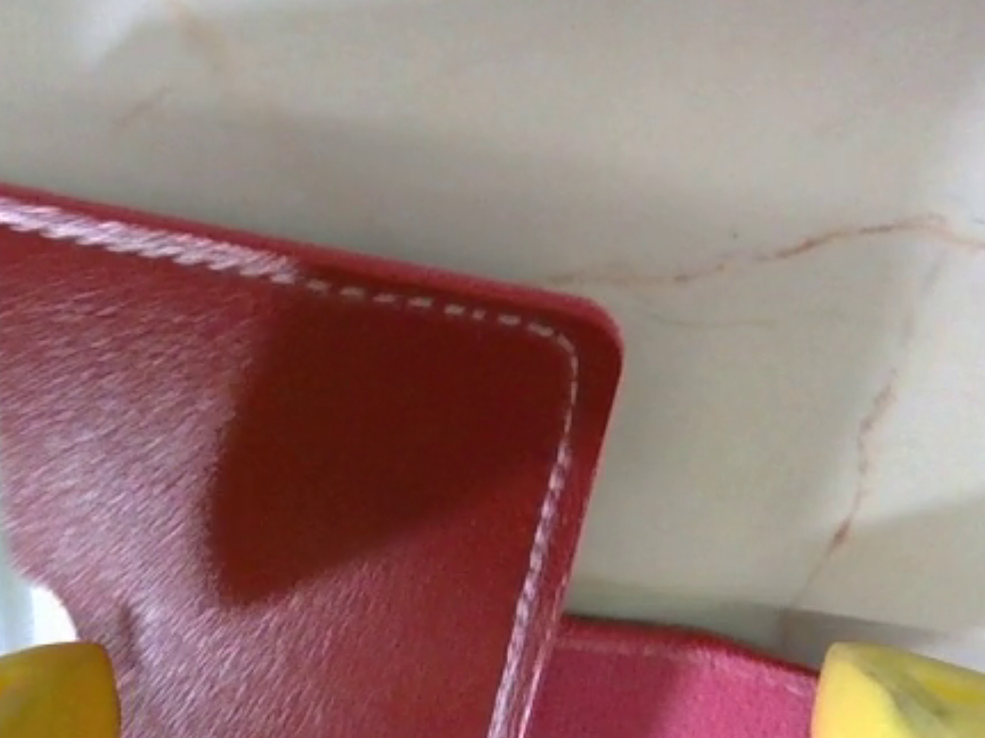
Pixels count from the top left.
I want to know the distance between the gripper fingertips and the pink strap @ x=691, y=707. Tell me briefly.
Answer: The gap from the gripper tips to the pink strap @ x=691, y=707 is around 2.9cm.
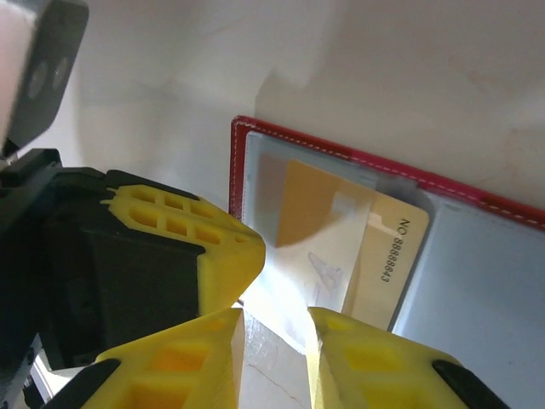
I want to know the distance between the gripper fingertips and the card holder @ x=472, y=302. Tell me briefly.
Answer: The gap from the gripper tips to the card holder @ x=472, y=302 is around 5.9cm.
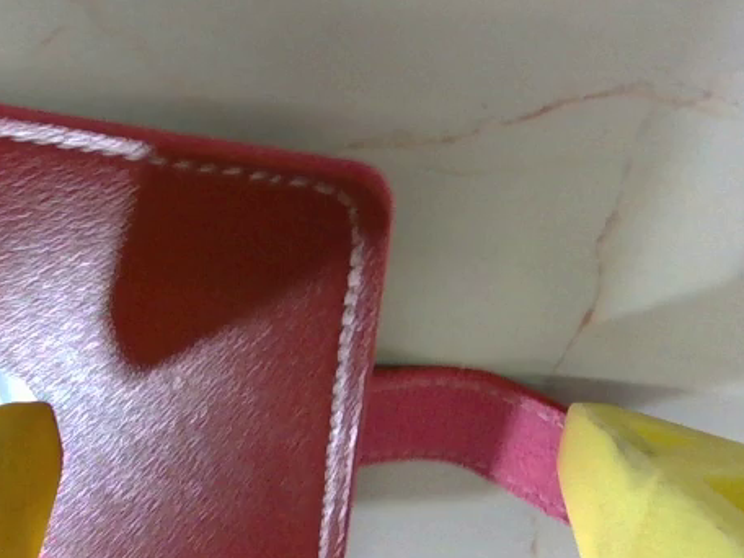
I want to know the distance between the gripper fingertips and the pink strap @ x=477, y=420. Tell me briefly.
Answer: The gap from the gripper tips to the pink strap @ x=477, y=420 is around 2.9cm.
